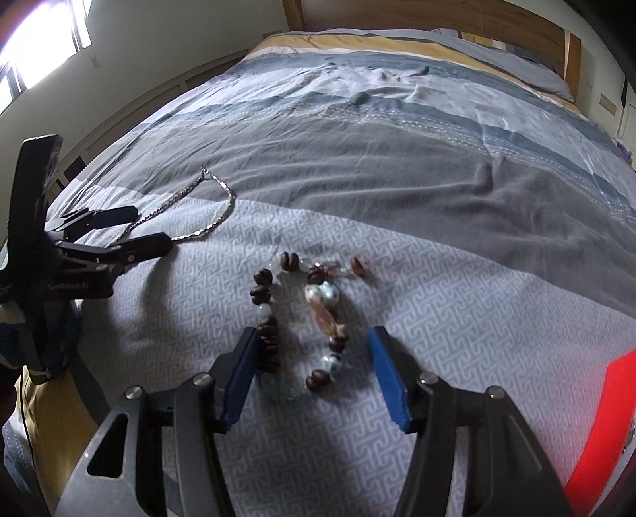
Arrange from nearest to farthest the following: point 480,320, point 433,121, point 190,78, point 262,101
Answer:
1. point 480,320
2. point 433,121
3. point 262,101
4. point 190,78

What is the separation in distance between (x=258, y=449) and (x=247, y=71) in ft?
3.357

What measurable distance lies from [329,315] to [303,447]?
0.206 ft

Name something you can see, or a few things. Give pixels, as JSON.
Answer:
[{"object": "beaded bracelet", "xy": [302, 326]}]

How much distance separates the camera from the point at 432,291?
116mm

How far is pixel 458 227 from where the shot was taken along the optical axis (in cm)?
13.5

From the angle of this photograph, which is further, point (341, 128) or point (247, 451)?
point (341, 128)

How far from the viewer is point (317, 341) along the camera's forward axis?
4.36 inches

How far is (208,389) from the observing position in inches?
2.67

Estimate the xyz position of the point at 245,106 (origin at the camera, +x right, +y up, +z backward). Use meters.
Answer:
(-0.121, 0.280, -0.344)

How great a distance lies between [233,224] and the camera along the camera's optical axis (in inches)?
6.43

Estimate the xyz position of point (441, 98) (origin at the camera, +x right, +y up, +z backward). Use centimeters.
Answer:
(20.8, 27.8, -28.7)

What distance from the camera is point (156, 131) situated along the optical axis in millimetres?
392

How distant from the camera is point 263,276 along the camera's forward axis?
12.8cm

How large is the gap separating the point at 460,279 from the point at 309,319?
8.5 cm

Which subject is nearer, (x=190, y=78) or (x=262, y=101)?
(x=262, y=101)

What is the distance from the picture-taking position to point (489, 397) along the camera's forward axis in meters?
0.057

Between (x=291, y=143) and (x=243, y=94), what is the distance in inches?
13.18
